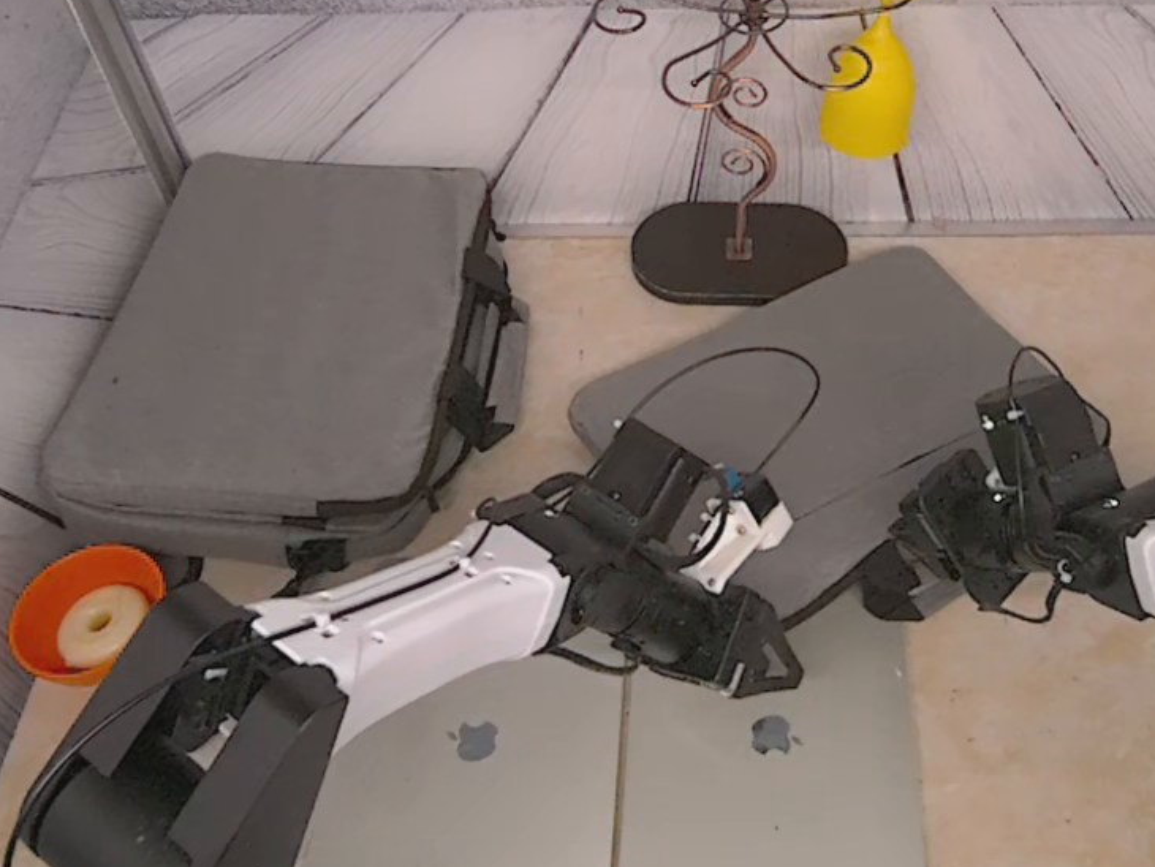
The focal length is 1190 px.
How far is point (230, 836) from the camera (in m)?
0.447
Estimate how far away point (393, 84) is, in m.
1.144
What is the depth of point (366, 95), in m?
1.153
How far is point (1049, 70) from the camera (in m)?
1.136
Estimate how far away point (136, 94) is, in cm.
110.7
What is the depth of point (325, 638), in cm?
50.6
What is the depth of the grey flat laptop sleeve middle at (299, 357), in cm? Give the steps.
Actual size ~ 34.7 cm
Edges: (96, 345), (502, 369)
Size in the image = sqrt((502 - 96)**2 + (369 - 345)**2) = 407 px
Depth = focal length * actual size / size in the image = 1190 * 34.7 / 407 = 101.5 cm
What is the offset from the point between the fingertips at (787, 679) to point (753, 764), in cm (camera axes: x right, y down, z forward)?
-2.2, 7.3, 3.3
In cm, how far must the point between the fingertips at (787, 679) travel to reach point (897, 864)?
14.5
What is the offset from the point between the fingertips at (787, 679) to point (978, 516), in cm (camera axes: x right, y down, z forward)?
12.9, -11.9, -2.5
